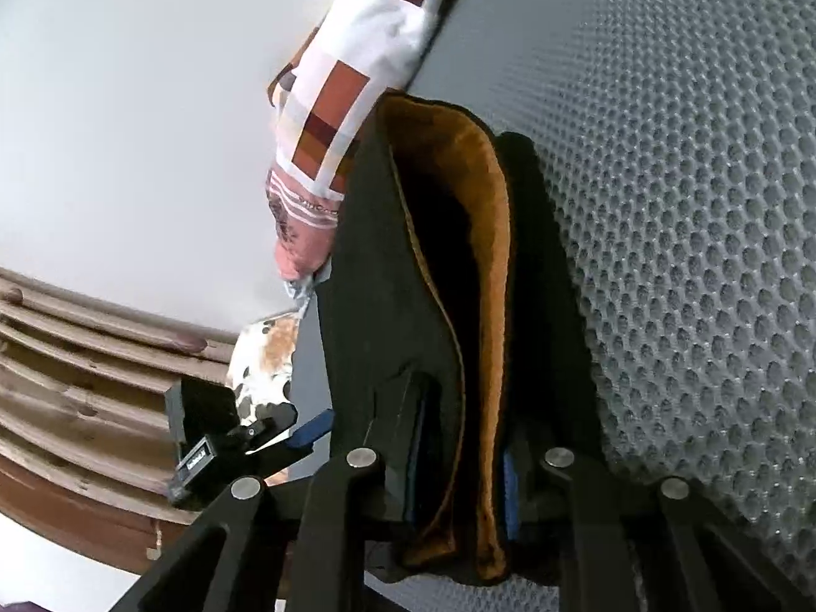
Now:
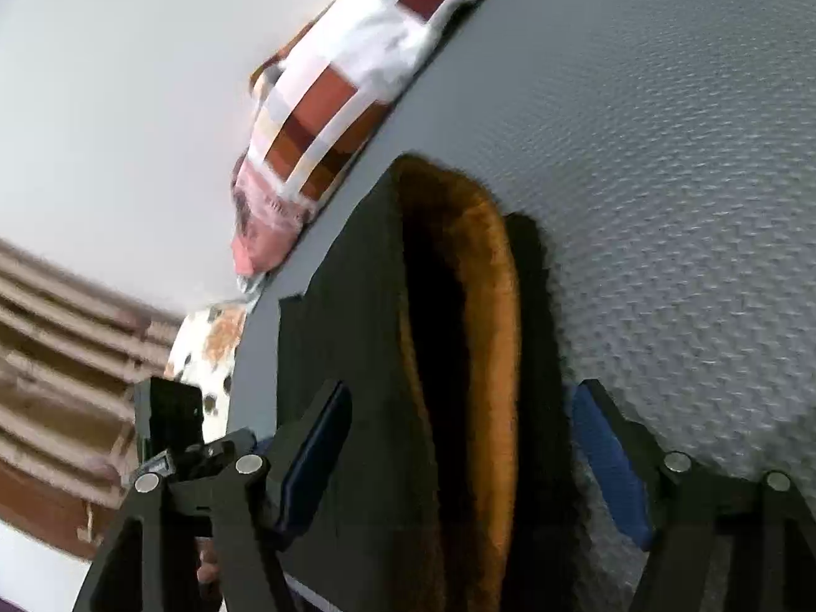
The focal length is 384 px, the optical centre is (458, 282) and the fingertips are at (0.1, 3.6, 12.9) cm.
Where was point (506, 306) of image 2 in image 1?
[501, 211]
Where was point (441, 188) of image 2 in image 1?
[427, 117]
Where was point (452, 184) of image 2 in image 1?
[437, 111]
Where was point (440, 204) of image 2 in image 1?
[432, 136]
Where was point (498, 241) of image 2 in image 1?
[490, 156]
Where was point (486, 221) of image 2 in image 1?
[478, 141]
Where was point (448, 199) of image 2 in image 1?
[437, 128]
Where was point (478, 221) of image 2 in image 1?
[470, 142]
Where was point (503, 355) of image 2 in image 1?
[499, 254]
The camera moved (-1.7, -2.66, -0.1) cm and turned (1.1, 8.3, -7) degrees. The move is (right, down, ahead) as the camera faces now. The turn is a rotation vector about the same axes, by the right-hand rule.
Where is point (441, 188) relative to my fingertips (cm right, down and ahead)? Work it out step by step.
In image 1: (427, 117)
Lens distortion: too large to triangulate
Depth: about 14.7 cm
Right of the camera = (x - centre x) * depth / focal length = (441 - 458) * 14.7 / 384 = -0.7 cm
Down from the camera = (y - centre y) * depth / focal length = (188 - 282) * 14.7 / 384 = -3.6 cm
From the fingertips = (right, down, depth) - fingertips = (-0.7, -3.6, 14.7) - (0.1, 3.6, 12.9) = (-0.8, -7.2, 1.8) cm
Between the fingers? no
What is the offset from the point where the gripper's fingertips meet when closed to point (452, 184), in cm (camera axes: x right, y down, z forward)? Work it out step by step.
In image 1: (437, 111)
Lens distortion: too large to triangulate
Depth: about 14.6 cm
Right of the camera = (x - centre x) * depth / focal length = (452 - 458) * 14.6 / 384 = -0.2 cm
Down from the camera = (y - centre y) * depth / focal length = (184 - 282) * 14.6 / 384 = -3.7 cm
From the fingertips = (right, down, depth) - fingertips = (-0.2, -3.7, 14.6) - (0.1, 3.6, 12.9) = (-0.3, -7.3, 1.7) cm
Between the fingers? no
